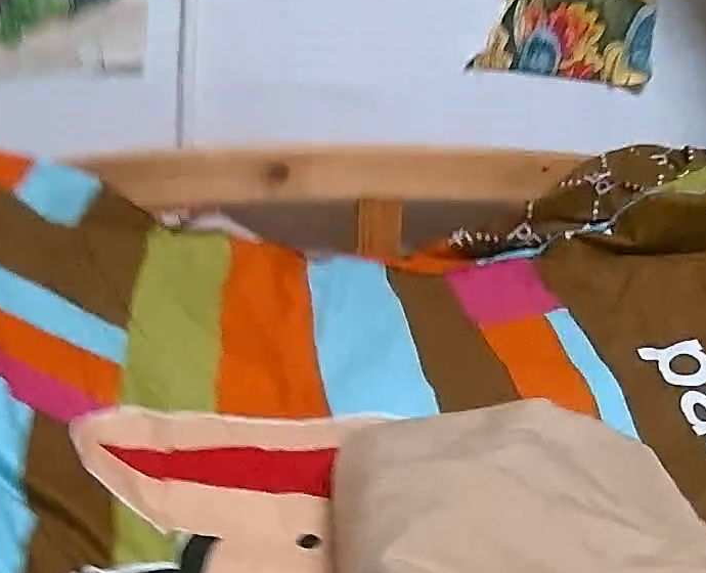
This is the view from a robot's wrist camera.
Point x=668, y=25 or the striped bedspread near x=264, y=331, farther from camera? Answer in JSON.
Answer:
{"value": "point x=668, y=25"}
Point x=407, y=45 or point x=227, y=392, farther from camera? Answer in JSON.
Answer:
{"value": "point x=407, y=45"}
Point x=56, y=348 or point x=210, y=340, farther from camera? Answer in JSON.
Answer:
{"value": "point x=210, y=340"}
Point x=142, y=205 or point x=73, y=420, farther from camera? Answer in JSON.
Answer:
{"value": "point x=142, y=205"}
If you stretched a string from point x=227, y=392 straight to the striped bedspread near x=264, y=331, how long would it be (metres)? Answer in JSON.
Answer:
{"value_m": 0.082}
